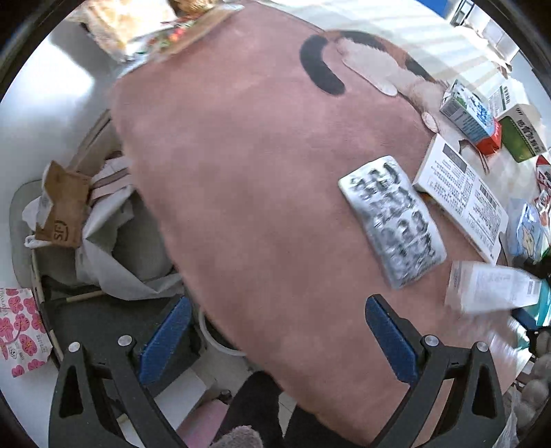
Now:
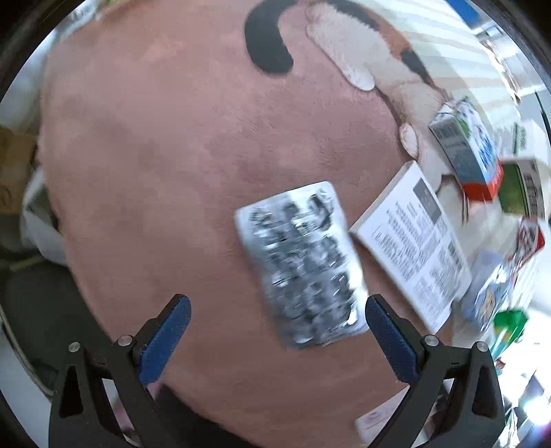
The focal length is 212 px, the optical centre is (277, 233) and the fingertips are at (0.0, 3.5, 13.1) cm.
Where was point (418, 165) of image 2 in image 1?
[441, 136]
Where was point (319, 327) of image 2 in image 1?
[411, 259]
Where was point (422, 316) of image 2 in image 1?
[479, 247]
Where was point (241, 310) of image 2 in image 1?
[354, 255]
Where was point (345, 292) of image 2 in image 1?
[422, 226]
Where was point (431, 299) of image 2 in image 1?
[482, 231]
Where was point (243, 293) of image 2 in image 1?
[354, 238]
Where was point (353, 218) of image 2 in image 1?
[412, 176]
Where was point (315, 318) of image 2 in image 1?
[407, 252]
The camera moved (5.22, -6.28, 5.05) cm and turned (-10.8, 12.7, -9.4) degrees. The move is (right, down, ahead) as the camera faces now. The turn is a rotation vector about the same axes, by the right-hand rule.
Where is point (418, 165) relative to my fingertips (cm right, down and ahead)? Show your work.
Same point in image 1: (441, 136)
Lens distortion: too large to triangulate
Depth by eye: about 14.1 cm
Right of the camera: about 11.8 cm
Down from the camera: about -5.7 cm
From the fingertips = (right, down, depth) - fingertips = (11.8, -5.7, 14.1) - (0.0, 3.5, 13.1) = (11.8, -9.2, 1.0) cm
Between the fingers? no
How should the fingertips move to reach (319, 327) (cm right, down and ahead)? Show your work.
Same point in image 1: (411, 259)
Lens distortion: large, but it has little effect on this depth
Corrected for the turn = (411, 259) rotated by (10.8, -12.7, 9.4) degrees = (349, 234)
Shift in y = 234 - 327 = -93 px
Pixels from centre = 234 - 233 = 1 px
Depth = (focal length * move down - pixels from centre * move ahead) / shift = (212 * (-6.28) - 1 * 5.05) / (-93) = (-1331.36 - 5.05) / (-93) = -1336.41 / (-93) = 14.4 cm
Right of the camera: about 3.1 cm
Down from the camera: about 6.9 cm
From the fingertips = (right, down, depth) - fingertips = (3.1, 6.9, 14.4) - (0.0, 3.5, 13.1) = (3.1, 3.4, 1.3) cm
Between the fingers? no
